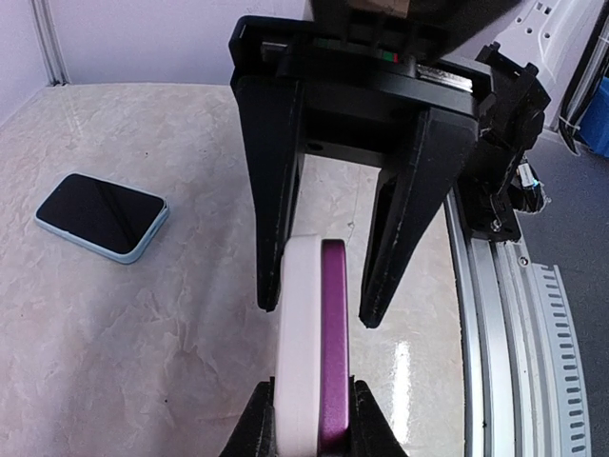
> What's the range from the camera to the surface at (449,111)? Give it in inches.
4.0
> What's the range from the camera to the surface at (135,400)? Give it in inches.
7.6
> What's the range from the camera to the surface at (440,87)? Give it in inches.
4.1
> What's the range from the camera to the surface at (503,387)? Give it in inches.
8.4
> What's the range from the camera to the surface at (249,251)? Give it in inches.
11.1
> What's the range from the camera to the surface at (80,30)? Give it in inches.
18.6
